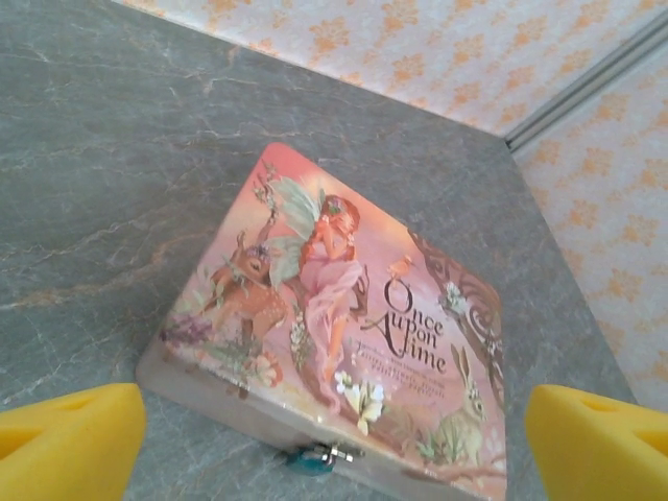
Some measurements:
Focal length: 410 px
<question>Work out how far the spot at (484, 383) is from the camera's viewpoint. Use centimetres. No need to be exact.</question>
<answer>Maybe 30 cm.</answer>
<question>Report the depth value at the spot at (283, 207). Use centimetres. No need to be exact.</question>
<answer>That's 28 cm.</answer>
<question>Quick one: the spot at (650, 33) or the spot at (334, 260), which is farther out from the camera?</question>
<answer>The spot at (650, 33) is the farther one.</answer>
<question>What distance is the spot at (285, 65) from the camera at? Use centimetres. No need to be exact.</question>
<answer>Looks like 51 cm.</answer>
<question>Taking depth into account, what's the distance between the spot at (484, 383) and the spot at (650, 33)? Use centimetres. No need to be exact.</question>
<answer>It's about 69 cm.</answer>
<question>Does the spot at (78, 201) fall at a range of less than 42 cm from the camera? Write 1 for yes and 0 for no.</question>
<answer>1</answer>
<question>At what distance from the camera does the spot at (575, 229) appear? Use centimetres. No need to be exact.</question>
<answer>About 75 cm.</answer>
